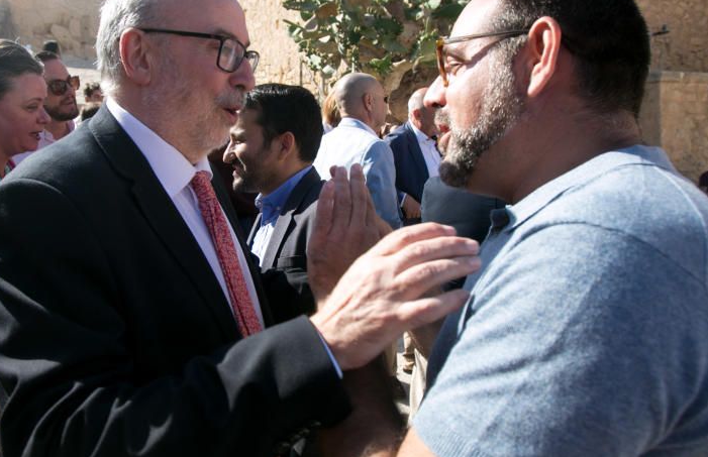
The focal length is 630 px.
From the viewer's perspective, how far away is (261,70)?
44.3 feet

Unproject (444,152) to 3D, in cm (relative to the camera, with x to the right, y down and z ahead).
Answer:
(20, -17, 141)

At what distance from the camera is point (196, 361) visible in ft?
3.42

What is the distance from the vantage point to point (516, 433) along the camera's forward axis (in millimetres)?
786

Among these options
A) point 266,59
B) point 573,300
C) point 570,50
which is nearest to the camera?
point 573,300

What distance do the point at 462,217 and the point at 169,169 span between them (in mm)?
1514

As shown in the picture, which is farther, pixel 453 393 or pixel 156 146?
pixel 156 146

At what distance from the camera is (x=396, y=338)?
1019mm

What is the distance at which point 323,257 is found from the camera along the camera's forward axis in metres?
1.34

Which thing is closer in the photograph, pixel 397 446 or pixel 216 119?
pixel 397 446

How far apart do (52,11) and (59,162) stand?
2779cm

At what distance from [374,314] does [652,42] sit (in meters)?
12.7

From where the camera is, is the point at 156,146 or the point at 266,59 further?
the point at 266,59

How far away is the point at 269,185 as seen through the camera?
295cm

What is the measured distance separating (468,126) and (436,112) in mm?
370

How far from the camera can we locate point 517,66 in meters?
1.21

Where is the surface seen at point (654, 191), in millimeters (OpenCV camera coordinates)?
(438, -54, 931)

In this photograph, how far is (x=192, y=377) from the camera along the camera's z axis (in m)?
1.00

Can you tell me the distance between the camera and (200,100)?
1460 mm

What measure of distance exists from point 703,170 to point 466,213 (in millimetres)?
9843

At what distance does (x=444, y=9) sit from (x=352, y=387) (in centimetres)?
682

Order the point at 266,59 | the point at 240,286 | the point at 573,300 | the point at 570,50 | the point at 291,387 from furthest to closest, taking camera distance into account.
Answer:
the point at 266,59 → the point at 240,286 → the point at 570,50 → the point at 291,387 → the point at 573,300

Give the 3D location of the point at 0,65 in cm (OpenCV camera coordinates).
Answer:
(-131, -60, 228)
